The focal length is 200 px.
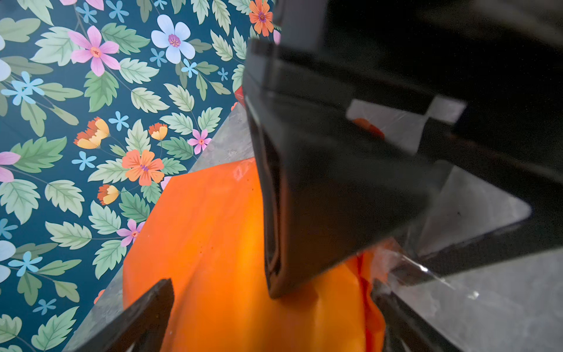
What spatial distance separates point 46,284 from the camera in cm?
36.5

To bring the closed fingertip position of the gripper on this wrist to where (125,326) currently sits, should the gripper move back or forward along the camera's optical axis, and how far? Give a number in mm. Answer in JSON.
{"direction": "back", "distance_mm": 28}

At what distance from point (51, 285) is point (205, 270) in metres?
0.477

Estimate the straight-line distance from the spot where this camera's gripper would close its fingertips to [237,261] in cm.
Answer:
2.0

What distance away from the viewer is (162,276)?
0.452ft

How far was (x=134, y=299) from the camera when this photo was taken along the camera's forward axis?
0.144 metres

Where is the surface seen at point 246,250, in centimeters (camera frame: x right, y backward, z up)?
(-1.2, -10.1, -3.4)

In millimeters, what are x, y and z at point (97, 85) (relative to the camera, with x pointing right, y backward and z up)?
(-329, -376, 166)

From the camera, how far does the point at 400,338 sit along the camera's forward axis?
7.1 cm

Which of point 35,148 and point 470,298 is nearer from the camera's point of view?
point 470,298

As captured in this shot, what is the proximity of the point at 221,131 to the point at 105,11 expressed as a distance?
0.288m

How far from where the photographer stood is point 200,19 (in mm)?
468

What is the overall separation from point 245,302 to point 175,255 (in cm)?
8.0

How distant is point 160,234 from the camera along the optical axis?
17.7cm

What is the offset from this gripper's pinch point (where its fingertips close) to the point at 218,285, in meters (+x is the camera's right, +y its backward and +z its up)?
(-0.025, -0.005, 0.001)

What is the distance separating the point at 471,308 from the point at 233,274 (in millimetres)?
121

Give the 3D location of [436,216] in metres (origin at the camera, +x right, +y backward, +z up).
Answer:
(0.108, -0.128, -0.023)

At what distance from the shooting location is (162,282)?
90mm

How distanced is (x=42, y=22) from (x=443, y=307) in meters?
0.601

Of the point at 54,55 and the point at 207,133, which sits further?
the point at 207,133

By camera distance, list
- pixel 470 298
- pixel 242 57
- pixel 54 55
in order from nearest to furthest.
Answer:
pixel 470 298, pixel 54 55, pixel 242 57

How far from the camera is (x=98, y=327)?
323 mm

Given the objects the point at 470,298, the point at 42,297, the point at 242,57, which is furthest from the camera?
the point at 242,57

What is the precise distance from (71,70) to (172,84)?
0.545 feet

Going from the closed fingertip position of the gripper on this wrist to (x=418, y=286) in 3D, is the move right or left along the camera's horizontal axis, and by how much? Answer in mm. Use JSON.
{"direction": "right", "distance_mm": 88}

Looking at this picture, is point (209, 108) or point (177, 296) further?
point (209, 108)

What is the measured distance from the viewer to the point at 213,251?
116 millimetres
